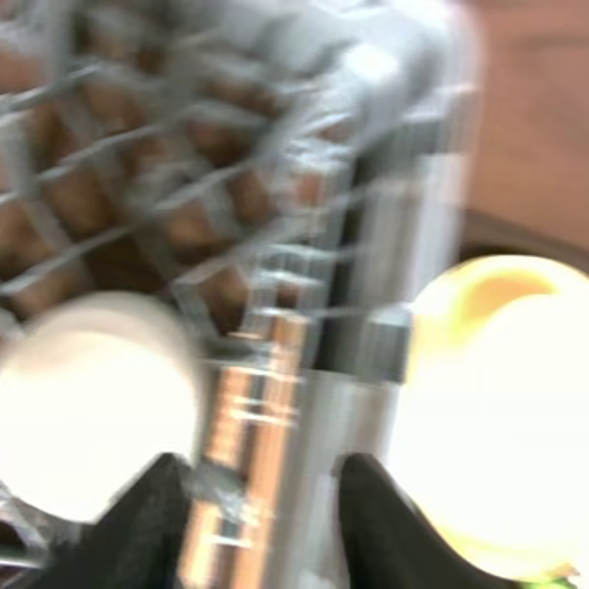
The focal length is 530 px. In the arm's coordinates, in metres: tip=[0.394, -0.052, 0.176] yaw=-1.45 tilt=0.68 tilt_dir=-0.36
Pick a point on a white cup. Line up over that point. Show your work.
White cup: pixel (89, 401)
Where the gripper would land: (182, 444)
Gap right in the picture ≈ -0.025 m
Gap up in the picture ≈ 0.011 m
Picture right, in the arm's axes = (cos(yaw), sin(yaw)) = (cos(-1.45), sin(-1.45)) = (0.121, -0.993)
Picture up, in the arm's axes = (-sin(yaw), cos(yaw)) = (0.993, 0.121)
Move = gap right × picture right + gap up × picture up = -0.025 × (0.121, -0.993) + 0.011 × (0.993, 0.121) = (0.008, 0.026) m
Target = tip + move = (0.394, -0.052) + (0.008, 0.026) = (0.402, -0.026) m
Distance to move = √(0.008² + 0.026²) = 0.027 m
Lined up before moving (within 0.02 m)? 0.027 ≥ 0.02, so no
